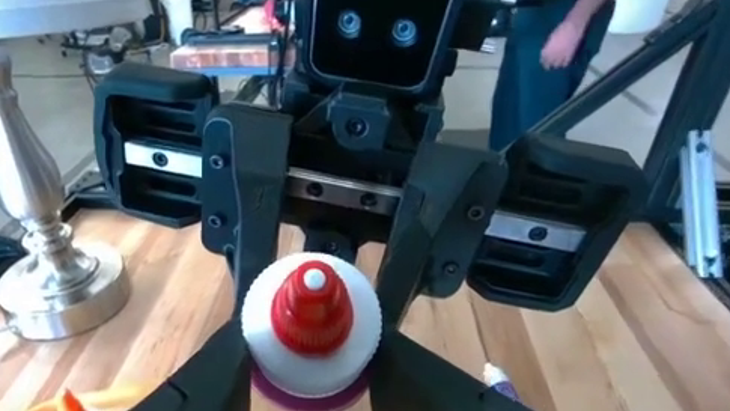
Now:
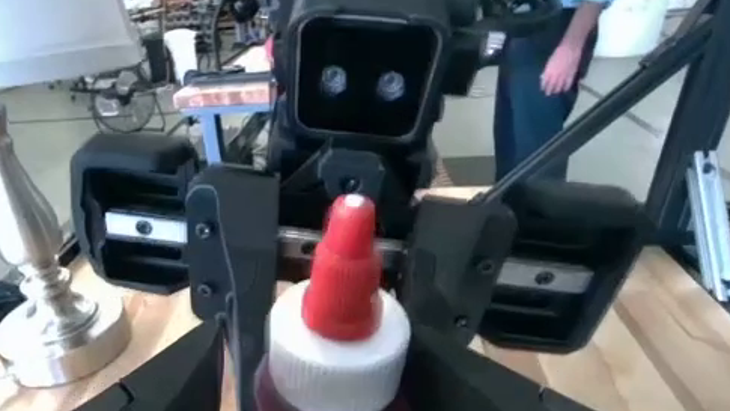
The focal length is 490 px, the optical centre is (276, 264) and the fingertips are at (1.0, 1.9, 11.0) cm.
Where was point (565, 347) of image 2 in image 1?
[553, 304]
